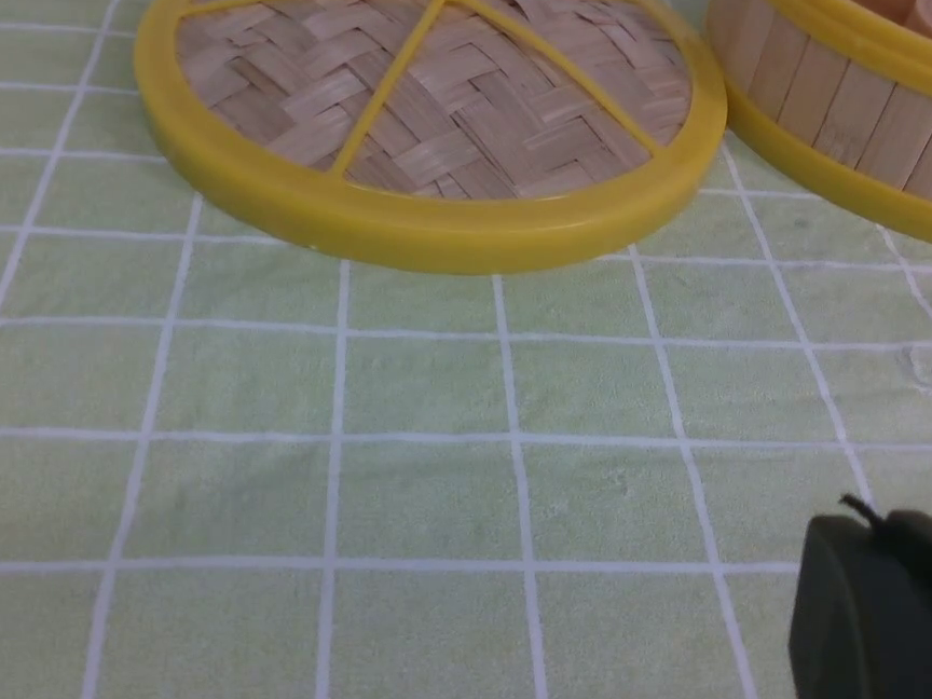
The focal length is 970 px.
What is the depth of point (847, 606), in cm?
9.6
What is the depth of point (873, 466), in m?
0.278
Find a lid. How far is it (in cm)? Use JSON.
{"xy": [437, 104], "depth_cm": 33.3}
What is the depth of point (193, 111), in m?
0.323
